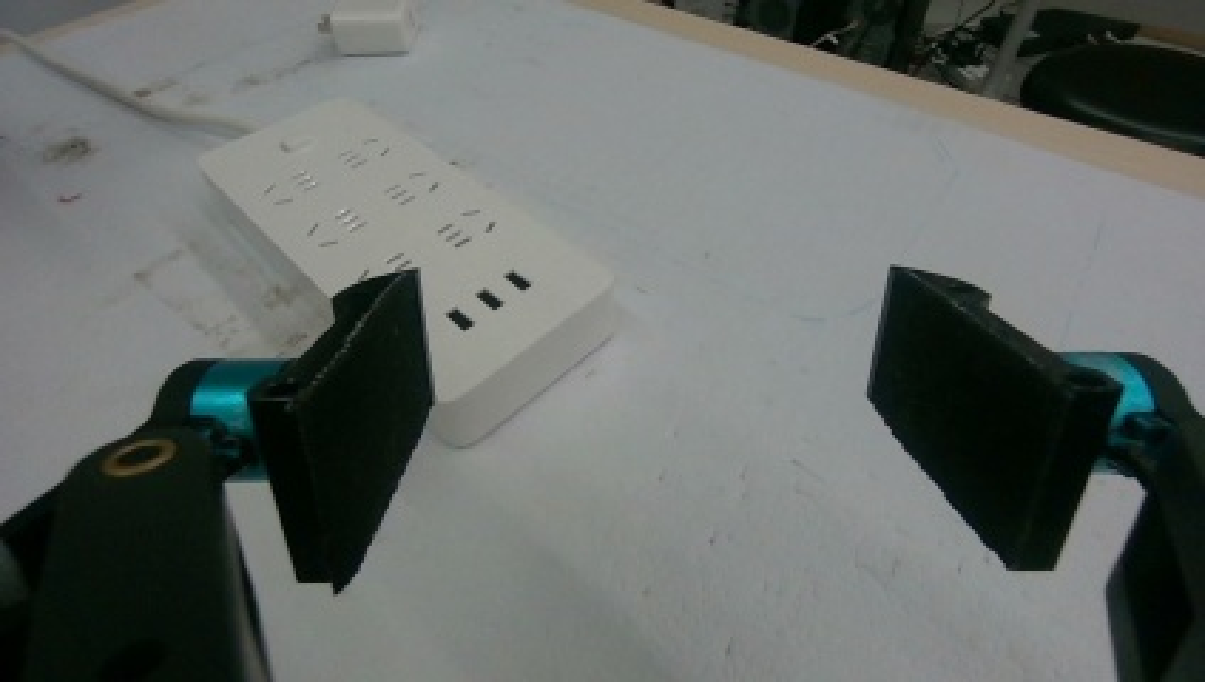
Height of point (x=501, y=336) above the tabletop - 2.9cm
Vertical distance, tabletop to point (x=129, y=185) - 0.0cm
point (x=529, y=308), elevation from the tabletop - 2.9cm
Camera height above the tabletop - 19.4cm
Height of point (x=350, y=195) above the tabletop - 2.9cm
